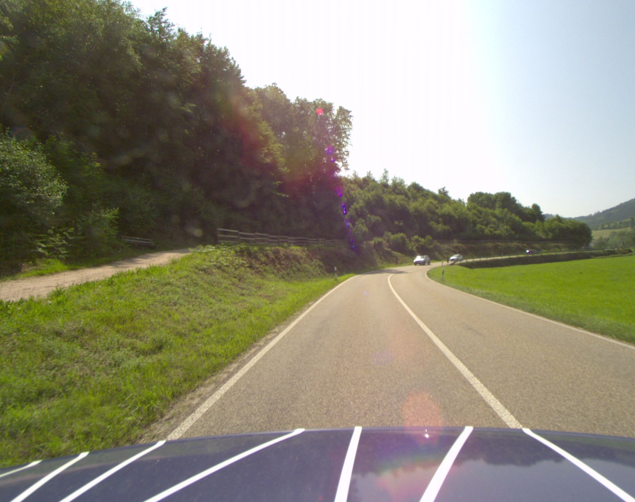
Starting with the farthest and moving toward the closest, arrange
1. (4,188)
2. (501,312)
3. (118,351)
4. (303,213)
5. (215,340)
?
1. (303,213)
2. (4,188)
3. (501,312)
4. (215,340)
5. (118,351)

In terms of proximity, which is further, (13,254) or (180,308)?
(13,254)

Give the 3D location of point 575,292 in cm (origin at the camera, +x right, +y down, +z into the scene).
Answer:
(1701, 268, 1937)

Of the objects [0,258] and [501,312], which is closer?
[501,312]

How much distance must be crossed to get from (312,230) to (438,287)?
34521 millimetres

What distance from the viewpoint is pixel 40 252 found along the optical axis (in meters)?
11.3

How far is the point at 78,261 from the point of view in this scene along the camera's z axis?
476 inches

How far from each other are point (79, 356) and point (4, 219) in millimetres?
8029

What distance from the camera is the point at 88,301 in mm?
6951

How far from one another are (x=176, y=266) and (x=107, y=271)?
6.74ft

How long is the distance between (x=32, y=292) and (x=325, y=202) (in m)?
51.9

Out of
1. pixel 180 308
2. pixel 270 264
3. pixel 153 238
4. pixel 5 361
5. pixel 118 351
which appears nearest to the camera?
pixel 5 361

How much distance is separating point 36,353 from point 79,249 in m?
9.42

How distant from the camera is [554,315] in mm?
7887

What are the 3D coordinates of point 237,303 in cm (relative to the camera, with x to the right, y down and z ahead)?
(-234, 163, 1036)

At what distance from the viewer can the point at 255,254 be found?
2117cm

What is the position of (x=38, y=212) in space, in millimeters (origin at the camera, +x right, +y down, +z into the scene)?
(-8159, -1114, 11003)

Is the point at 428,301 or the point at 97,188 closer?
the point at 428,301

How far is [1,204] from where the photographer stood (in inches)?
383

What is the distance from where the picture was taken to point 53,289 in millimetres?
8542

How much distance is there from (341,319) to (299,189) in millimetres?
48935

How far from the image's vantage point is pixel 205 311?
8.44m

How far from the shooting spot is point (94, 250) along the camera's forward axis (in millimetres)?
13239
